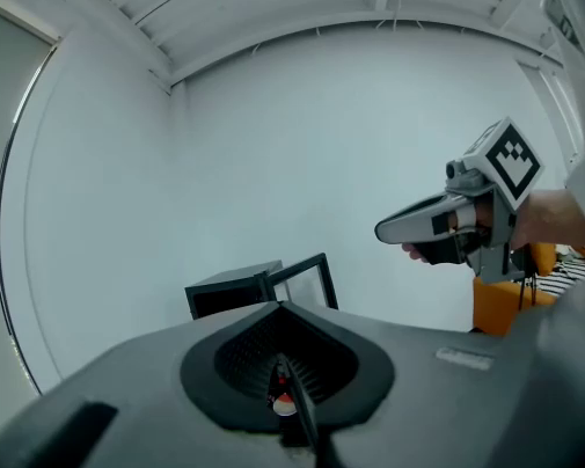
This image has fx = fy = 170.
**Question:** How far does pixel (x=212, y=150) sit from pixel (x=286, y=67)? Give it in centimetres. Roughly is fine.
**Answer:** 96cm

**Question:** How far is pixel (x=286, y=67) from me, looking through this camera? Give it in centimetres. Roughly is fine.
**Answer:** That's 111cm.

**Question:** Pixel (x=220, y=267) is how far from pixel (x=344, y=202)? Give it in centimetres. Roughly is fine.
**Answer:** That's roughly 94cm.

**Question:** Does pixel (x=220, y=267) fall at a range of less than 200cm from the camera? True or false?
**Answer:** True

**Question:** What's the camera's distance to pixel (x=212, y=150)? Give it in centimetres. Roughly is fine.
**Answer:** I'd say 115cm.

**Question:** Please verify whether the lens is less than 250cm from pixel (x=344, y=202). True or false?
**Answer:** True

**Question:** Please give distance of pixel (x=163, y=162) from pixel (x=216, y=146). Give it in centimetres. Roughly is fine.
**Answer:** Around 41cm, point to point.

